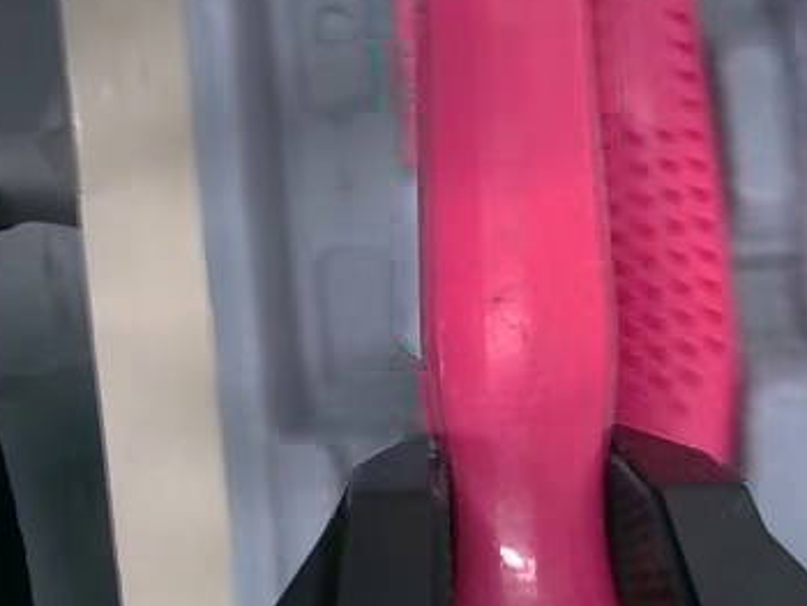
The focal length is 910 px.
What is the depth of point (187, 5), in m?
0.151
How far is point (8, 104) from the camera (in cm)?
25.7
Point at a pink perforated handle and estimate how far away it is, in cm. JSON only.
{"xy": [515, 261], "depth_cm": 9.0}
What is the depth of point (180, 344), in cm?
16.7
